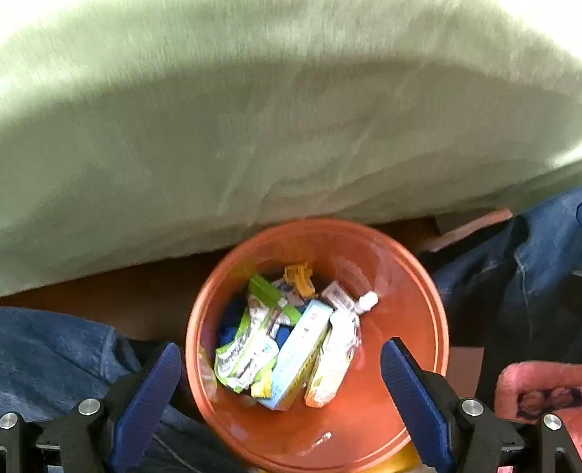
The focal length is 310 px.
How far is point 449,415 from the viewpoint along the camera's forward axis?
6.4cm

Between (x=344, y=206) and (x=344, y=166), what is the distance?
3.1 cm

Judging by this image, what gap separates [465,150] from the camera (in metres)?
0.101

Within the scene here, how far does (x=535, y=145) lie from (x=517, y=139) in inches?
0.80

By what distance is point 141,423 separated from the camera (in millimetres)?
67

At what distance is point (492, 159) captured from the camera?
0.366 ft

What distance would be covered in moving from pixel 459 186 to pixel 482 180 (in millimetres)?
13

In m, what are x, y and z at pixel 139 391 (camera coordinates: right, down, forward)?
(-0.042, 0.042, 0.071)

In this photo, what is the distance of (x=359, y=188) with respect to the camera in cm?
11.2

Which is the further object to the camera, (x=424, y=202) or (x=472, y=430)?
(x=424, y=202)

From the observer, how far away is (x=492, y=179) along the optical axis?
0.131m

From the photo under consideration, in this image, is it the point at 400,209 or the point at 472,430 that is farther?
the point at 400,209

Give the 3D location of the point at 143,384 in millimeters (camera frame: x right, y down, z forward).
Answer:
(-42, 41, 74)

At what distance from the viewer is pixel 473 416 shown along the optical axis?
0.197 feet

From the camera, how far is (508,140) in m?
0.100

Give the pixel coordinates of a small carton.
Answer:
[297,362]

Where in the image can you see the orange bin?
[411,301]

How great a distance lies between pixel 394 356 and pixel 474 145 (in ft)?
0.273
